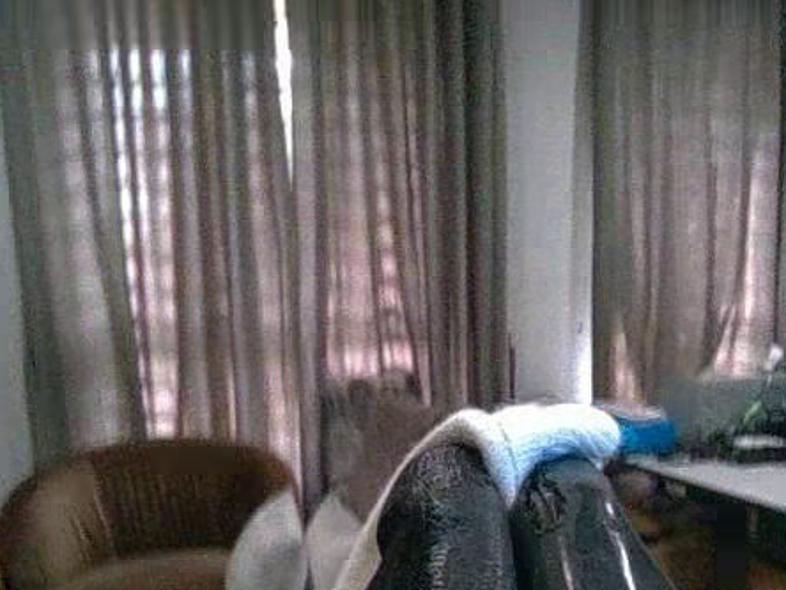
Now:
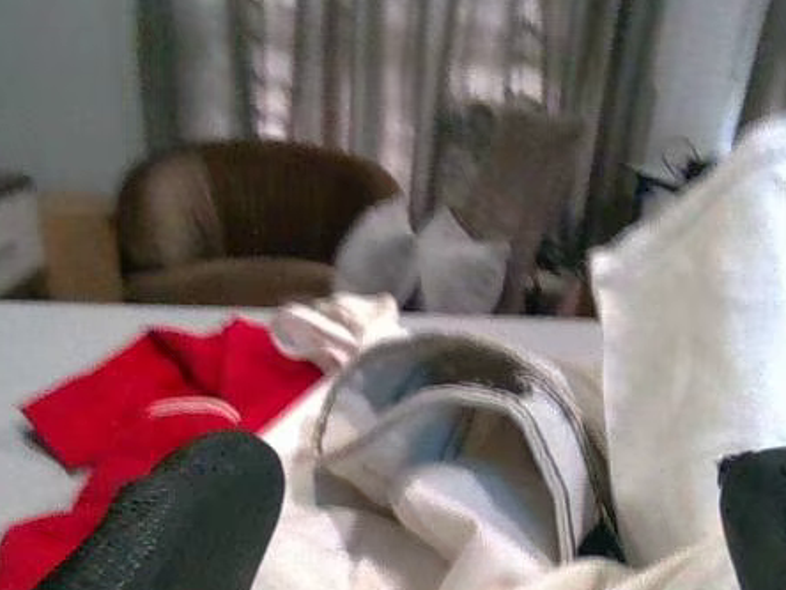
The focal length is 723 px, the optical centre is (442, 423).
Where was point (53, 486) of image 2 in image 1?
out of view
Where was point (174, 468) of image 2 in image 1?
on the gripper
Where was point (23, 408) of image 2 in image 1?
out of view
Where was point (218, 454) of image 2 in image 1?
on the gripper
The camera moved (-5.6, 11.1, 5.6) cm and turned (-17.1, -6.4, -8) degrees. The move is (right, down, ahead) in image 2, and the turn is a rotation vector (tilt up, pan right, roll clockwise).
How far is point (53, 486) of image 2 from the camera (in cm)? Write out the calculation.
Same point in image 1: out of view, so can't triangulate
Depth ≈ 36.7 cm
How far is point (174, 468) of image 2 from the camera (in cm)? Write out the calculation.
Same point in image 1: it moves with the camera, so can't triangulate
Depth ≈ 8.5 cm
